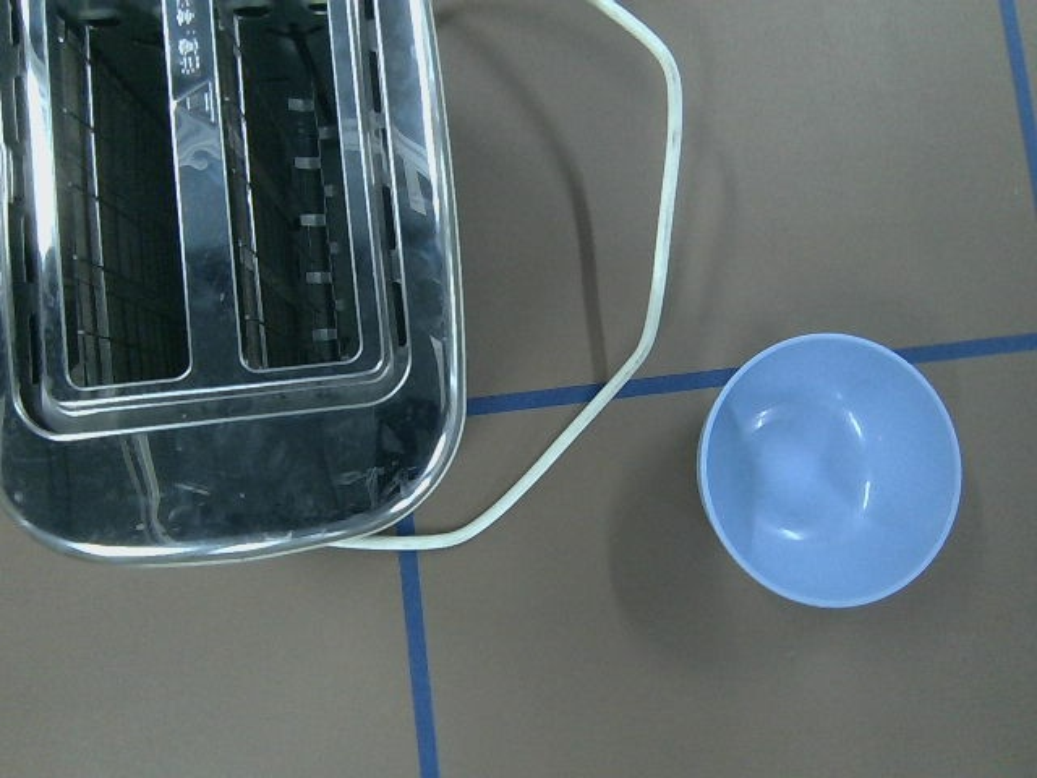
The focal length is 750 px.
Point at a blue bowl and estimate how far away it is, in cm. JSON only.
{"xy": [830, 457], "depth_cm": 43.0}
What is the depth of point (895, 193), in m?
0.45
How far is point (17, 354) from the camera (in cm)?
23.3
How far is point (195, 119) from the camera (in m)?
0.24
